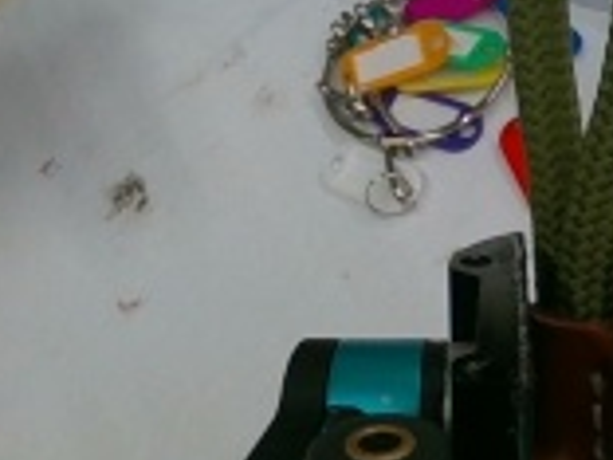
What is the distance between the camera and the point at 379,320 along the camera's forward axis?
312 mm

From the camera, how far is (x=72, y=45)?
470 millimetres

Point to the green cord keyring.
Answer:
[599,57]

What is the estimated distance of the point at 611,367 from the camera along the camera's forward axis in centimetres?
9.4

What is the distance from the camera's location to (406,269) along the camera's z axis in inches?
12.51

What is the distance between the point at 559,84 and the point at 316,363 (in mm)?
44

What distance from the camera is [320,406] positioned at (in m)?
0.083

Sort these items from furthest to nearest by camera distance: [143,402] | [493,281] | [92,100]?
[92,100] → [143,402] → [493,281]

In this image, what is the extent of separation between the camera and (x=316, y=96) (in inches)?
15.03

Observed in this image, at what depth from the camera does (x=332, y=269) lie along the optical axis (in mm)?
332

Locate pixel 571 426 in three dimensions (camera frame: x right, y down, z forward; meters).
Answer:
(0.030, 0.022, 0.092)

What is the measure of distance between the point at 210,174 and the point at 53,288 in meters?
0.080

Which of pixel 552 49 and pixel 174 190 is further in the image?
pixel 174 190

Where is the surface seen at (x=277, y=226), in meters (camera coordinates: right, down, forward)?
(-0.010, -0.001, 0.354)

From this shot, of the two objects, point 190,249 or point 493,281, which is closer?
point 493,281

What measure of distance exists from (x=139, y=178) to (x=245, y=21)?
0.092 meters

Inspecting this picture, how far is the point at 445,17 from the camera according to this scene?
1.182 ft

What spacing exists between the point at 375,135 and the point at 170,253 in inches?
3.83
